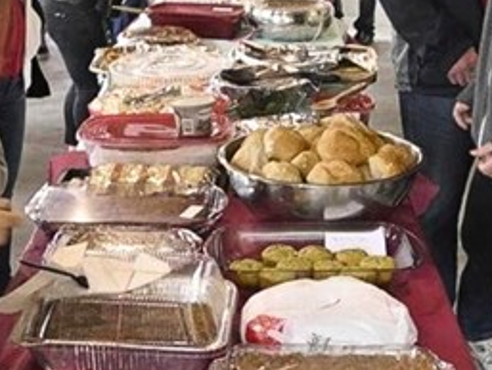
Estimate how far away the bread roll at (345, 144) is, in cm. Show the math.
Opposite edges: (314, 143), (370, 152)
Physical size: about 8.9 cm
Apparent size = sqrt((370 - 314)^2 + (152 - 143)^2) = 57 px
Focal length: about 1100 px
Depth = focal length * physical size / apparent size = 1100 * 8.9 / 57 = 171.8 cm
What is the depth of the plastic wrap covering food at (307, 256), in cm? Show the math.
Opposite edges: (207, 251), (417, 244)
Physical size: about 29.6 cm
Apparent size = sqrt((417 - 207)^2 + (251 - 244)^2) = 210 px
Depth = focal length * physical size / apparent size = 1100 * 29.6 / 210 = 155.0 cm
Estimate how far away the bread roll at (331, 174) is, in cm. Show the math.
Opposite edges: (306, 176), (363, 174)
Physical size: about 8.6 cm
Apparent size = sqrt((363 - 306)^2 + (176 - 174)^2) = 57 px
Depth = focal length * physical size / apparent size = 1100 * 8.6 / 57 = 166.0 cm
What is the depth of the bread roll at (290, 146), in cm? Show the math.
Opposite edges: (265, 145), (310, 145)
Physical size: about 7.1 cm
Apparent size = 310 - 265 = 45 px
Depth = focal length * physical size / apparent size = 1100 * 7.1 / 45 = 173.6 cm
